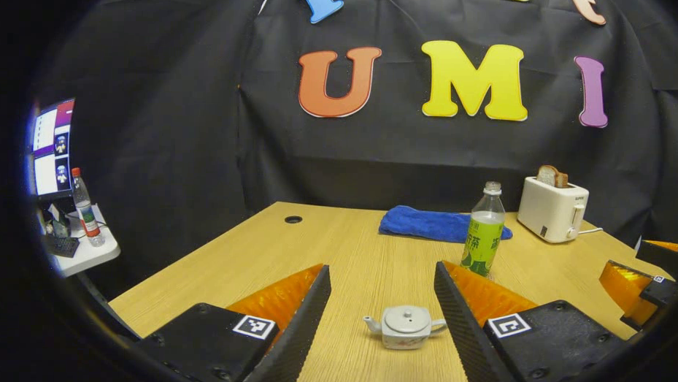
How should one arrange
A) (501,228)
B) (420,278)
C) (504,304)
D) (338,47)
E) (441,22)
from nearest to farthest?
(504,304)
(501,228)
(420,278)
(441,22)
(338,47)

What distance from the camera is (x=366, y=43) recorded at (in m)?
0.660

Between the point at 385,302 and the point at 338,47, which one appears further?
the point at 338,47

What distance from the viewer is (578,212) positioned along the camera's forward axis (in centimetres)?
33.2

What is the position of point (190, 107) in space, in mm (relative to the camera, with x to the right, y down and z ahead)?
(-540, -308, 651)

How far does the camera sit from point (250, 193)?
916mm

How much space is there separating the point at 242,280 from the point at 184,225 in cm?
48.8

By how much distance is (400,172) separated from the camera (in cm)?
70.0

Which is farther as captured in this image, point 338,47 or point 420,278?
point 338,47

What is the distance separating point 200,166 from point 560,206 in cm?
109.1

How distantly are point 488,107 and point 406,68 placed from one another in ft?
0.974

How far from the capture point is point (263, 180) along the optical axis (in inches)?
35.33

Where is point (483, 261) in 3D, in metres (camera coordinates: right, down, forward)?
(0.227, 0.137, 0.311)

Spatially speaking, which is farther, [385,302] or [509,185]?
[509,185]

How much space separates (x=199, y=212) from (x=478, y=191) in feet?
3.145

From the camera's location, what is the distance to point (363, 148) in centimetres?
73.0

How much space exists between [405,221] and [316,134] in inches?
17.38

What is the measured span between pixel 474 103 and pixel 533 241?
1.613 feet

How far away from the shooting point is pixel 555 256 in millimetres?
347

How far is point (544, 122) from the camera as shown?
0.480 metres

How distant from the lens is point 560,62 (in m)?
0.381

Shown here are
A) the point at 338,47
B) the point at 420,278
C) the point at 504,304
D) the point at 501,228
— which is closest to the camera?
the point at 504,304

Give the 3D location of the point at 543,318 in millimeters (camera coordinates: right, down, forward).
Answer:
(69, 57, 47)
